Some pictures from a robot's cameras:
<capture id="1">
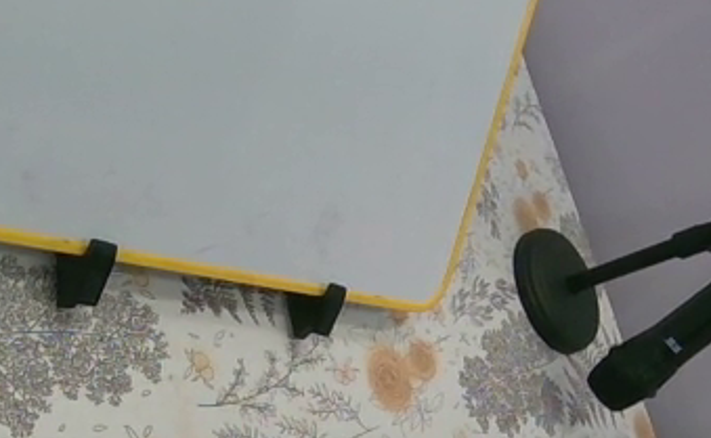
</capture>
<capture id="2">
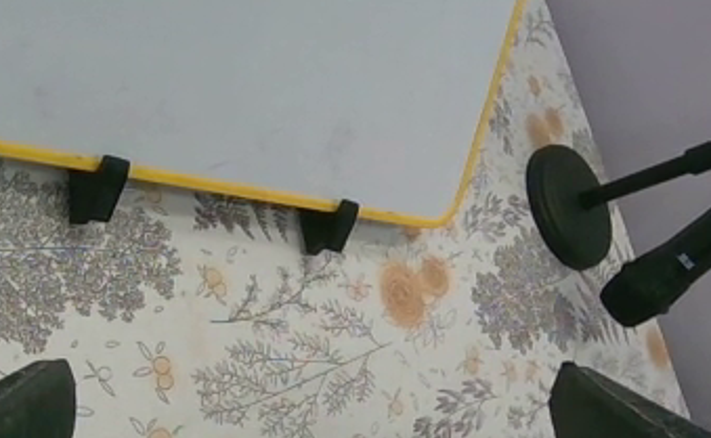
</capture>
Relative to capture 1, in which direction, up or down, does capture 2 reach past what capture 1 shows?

down

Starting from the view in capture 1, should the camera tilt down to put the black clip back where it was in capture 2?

yes

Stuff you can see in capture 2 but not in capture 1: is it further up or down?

down

